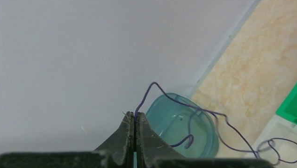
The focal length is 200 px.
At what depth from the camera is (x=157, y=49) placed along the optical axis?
560mm

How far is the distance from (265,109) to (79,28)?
460 mm

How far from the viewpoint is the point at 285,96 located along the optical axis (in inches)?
17.81

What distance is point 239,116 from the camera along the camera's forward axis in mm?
510

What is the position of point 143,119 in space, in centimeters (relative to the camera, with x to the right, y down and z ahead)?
(-0.3, 2.2, 12.4)

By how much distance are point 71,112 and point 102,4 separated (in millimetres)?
286

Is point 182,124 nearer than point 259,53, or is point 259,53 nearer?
point 259,53

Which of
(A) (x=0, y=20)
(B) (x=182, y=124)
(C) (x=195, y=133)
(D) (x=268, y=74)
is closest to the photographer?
(A) (x=0, y=20)

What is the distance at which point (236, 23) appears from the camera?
62.1cm

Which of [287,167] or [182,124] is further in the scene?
[182,124]

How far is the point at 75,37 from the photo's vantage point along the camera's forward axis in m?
0.455

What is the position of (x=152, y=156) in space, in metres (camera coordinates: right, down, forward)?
(0.001, 0.026, 0.071)

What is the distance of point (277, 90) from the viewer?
468 millimetres

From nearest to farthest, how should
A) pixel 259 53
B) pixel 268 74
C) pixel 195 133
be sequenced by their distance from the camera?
pixel 268 74 → pixel 259 53 → pixel 195 133

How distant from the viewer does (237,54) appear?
581 millimetres

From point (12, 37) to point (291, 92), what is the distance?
54.9cm

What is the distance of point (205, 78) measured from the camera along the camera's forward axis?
24.89 inches

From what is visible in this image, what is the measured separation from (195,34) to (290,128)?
0.337 meters

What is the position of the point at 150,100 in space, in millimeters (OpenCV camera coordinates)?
(6, 53, 632)

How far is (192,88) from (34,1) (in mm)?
485

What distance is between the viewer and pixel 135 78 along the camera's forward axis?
0.570 meters

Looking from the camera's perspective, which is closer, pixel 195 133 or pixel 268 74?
pixel 268 74

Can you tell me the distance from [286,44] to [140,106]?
0.405 metres
